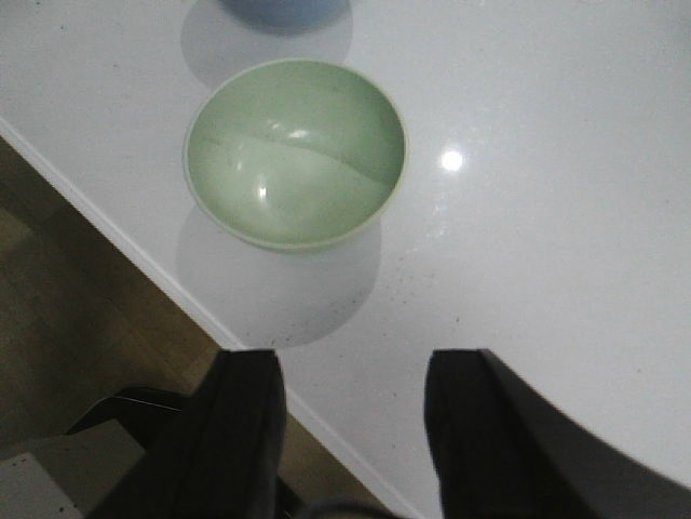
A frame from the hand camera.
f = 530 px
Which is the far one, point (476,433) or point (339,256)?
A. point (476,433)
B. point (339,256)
B.
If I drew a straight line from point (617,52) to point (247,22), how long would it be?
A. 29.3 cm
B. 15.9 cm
A.
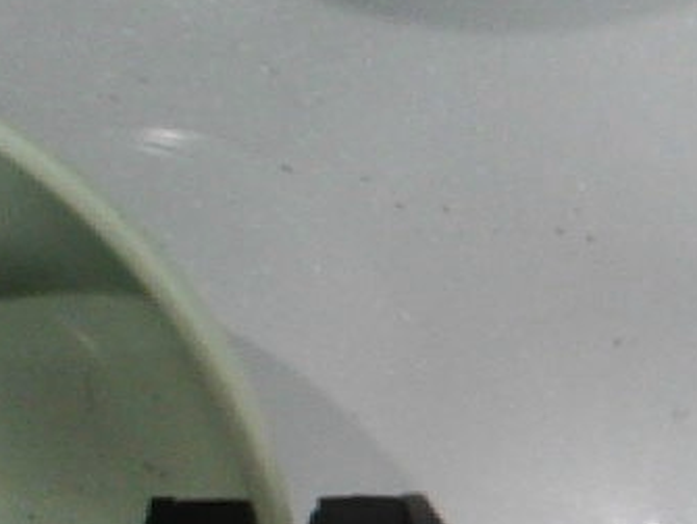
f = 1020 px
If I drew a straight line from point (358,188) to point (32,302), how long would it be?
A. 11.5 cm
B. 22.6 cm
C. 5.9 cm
C.
